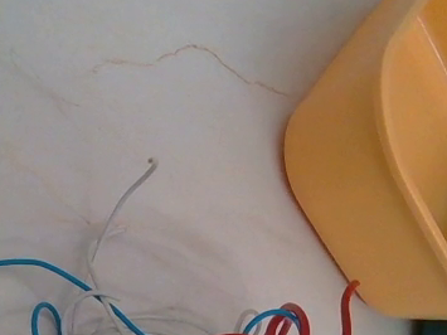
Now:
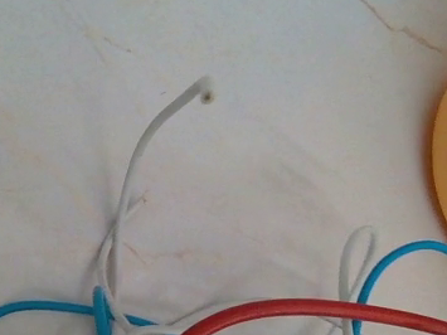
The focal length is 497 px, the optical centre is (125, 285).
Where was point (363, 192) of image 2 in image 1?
[237, 185]
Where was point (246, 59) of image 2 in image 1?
[151, 106]
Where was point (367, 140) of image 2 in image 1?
[237, 152]
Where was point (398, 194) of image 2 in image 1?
[263, 187]
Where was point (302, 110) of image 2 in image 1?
[191, 135]
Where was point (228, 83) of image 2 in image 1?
[140, 121]
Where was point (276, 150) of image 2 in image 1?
[175, 160]
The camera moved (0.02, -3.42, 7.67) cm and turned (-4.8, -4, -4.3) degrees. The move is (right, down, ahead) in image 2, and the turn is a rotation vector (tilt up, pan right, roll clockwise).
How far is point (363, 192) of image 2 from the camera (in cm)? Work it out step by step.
Same point in image 1: (237, 185)
Lens distortion: small
Without the rotation = (237, 185) rotated by (4.8, 4, 4.3) degrees = (286, 149)
Disparity in x = 286 − 363 = -77 px
Pixels from centre = 286 − 125 = 161 px
Depth = (focal length × move right − pixels from centre × move ahead) ÷ disparity = (497 × 0.02 − 161 × 7.67) ÷ (-77) = (9.94 − 1234.87) ÷ (-77) = -1224.93 ÷ (-77) = 15.9 cm
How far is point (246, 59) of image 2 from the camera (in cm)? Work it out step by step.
Same point in image 1: (151, 106)
Lens distortion: small
Without the rotation = (151, 106) rotated by (4.8, 4, 4.3) degrees = (203, 60)
Disparity in x = 203 − 246 = -43 px
Pixels from centre = 203 − 125 = 78 px
Depth = (focal length × move right − pixels from centre × move ahead) ÷ disparity = (497 × 0.02 − 78 × 7.67) ÷ (-43) = (9.94 − 598.26) ÷ (-43) = -588.32 ÷ (-43) = 13.7 cm
